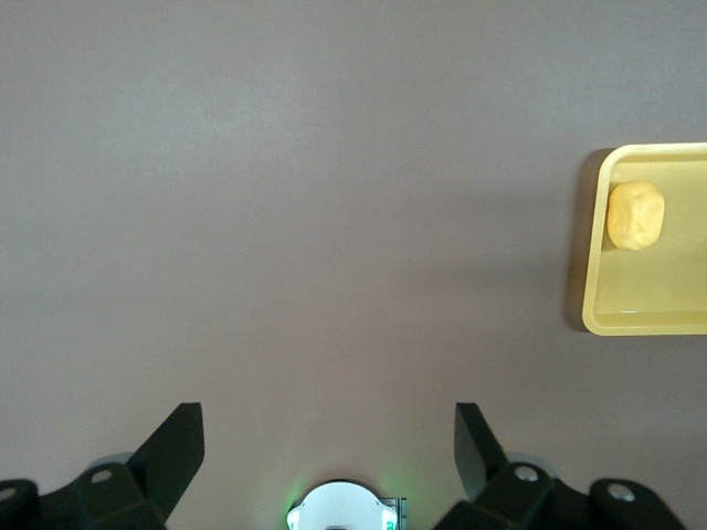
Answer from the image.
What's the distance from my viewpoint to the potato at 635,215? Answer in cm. About 54.2 cm from the camera.
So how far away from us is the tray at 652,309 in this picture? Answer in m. It's roughly 0.622 m from the lens.
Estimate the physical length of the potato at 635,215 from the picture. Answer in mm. 89 mm or so.
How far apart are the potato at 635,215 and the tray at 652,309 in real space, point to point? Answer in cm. I get 16.9 cm.
